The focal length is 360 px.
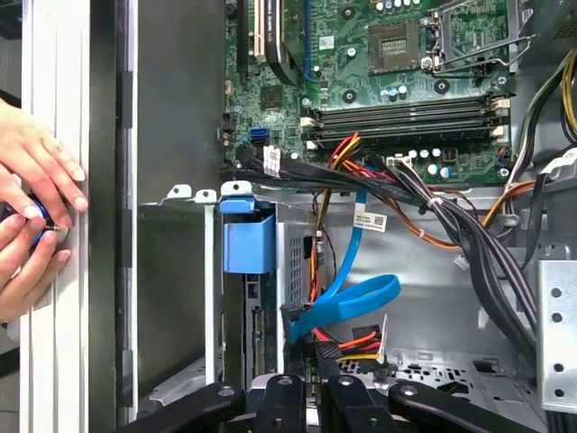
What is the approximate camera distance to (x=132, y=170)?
0.193 m

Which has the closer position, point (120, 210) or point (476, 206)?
point (120, 210)

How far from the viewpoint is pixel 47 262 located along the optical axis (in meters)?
0.391

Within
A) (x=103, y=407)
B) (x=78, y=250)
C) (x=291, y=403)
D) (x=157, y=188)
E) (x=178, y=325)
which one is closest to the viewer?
(x=291, y=403)

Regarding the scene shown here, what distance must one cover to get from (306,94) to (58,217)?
0.307 metres

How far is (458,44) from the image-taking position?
0.934ft

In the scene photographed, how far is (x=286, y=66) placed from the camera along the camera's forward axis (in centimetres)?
27.4

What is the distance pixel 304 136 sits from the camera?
11.90 inches

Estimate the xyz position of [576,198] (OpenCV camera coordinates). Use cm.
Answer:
(14.8, -1.1, 18.0)

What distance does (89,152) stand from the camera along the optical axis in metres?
0.194

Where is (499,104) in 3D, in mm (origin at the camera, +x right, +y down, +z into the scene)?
(157, -85, 260)

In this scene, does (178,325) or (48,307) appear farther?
(48,307)

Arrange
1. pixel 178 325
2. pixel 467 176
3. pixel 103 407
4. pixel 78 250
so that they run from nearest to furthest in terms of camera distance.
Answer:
pixel 103 407, pixel 178 325, pixel 467 176, pixel 78 250

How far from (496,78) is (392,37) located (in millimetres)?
89

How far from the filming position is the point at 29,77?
0.446 m

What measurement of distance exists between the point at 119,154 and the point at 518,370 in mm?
318

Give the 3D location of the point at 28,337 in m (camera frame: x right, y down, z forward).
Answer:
(-0.319, 0.145, 0.437)

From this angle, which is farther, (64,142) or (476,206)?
(64,142)

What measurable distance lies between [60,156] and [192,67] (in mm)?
227

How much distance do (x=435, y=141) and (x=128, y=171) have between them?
0.227 m

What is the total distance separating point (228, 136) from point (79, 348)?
30.7cm

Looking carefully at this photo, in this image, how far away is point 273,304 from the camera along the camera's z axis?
0.632ft

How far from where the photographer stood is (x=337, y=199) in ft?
1.057
